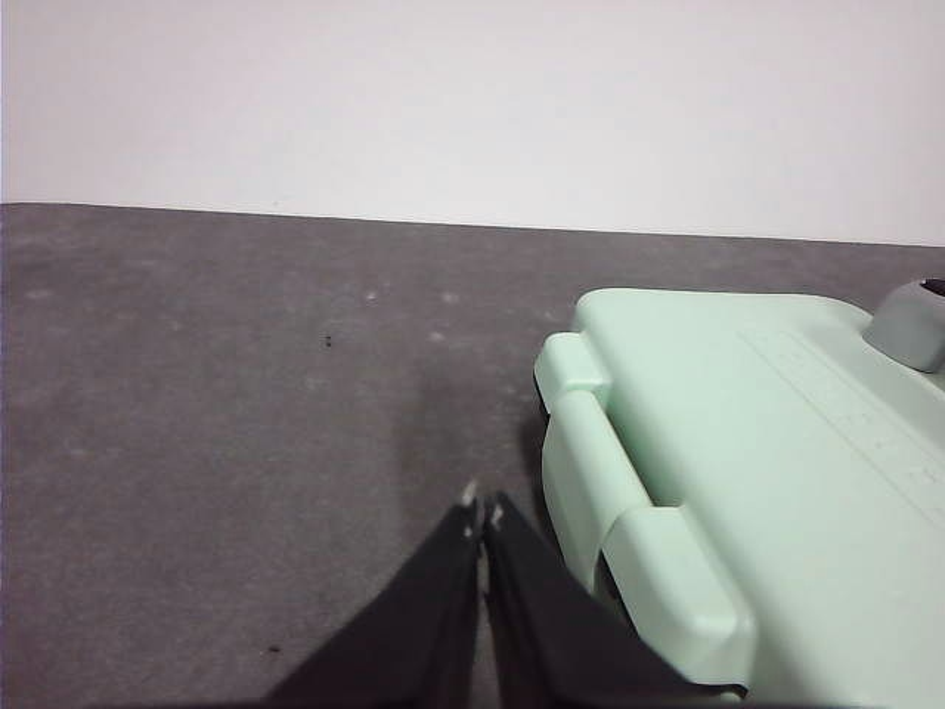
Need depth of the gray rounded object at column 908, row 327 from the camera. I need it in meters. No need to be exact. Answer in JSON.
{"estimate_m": 0.30}

